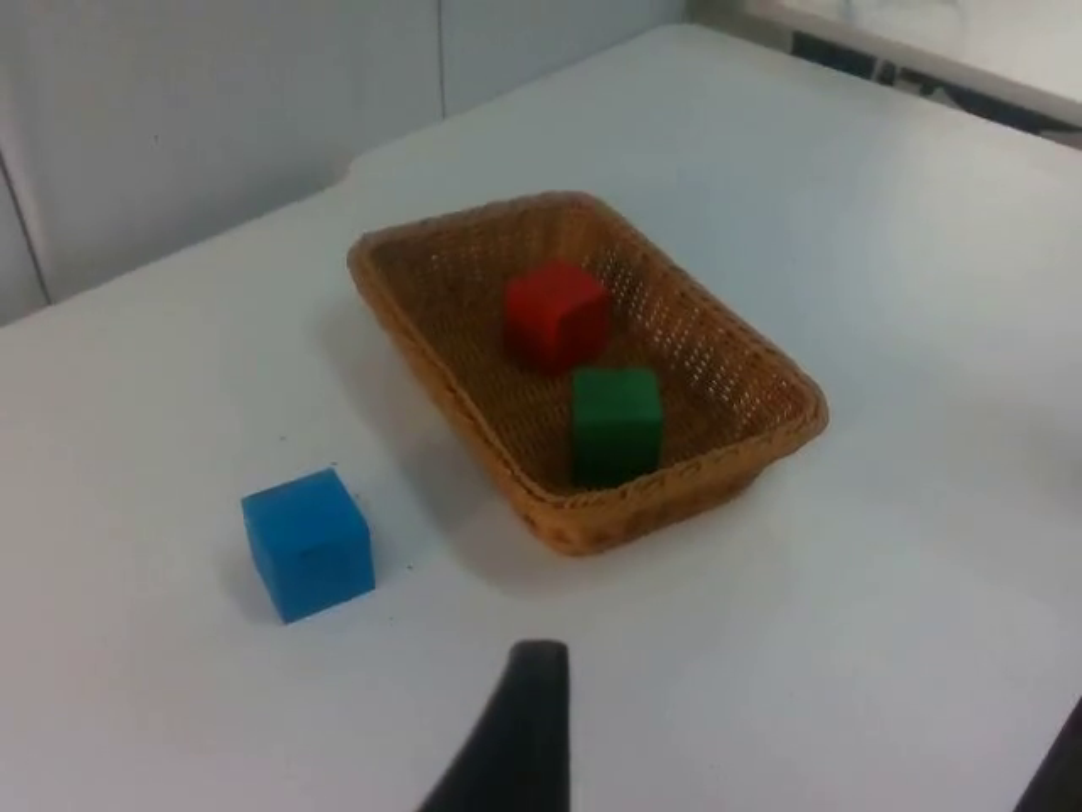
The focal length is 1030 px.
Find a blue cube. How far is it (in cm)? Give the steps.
Pixel: (306, 543)
Edge pixels: (288, 482), (334, 604)
Size in the image = sqrt((334 - 288)^2 + (604 - 482)^2) = 130 px
True size: about 6.7 cm
Depth = focal length * true size / size in the image = 1030 * 6.7 / 130 = 53.1 cm
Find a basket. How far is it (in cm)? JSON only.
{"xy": [746, 450], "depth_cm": 54.6}
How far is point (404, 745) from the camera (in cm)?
47.8
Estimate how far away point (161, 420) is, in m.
0.644
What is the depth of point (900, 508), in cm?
60.6
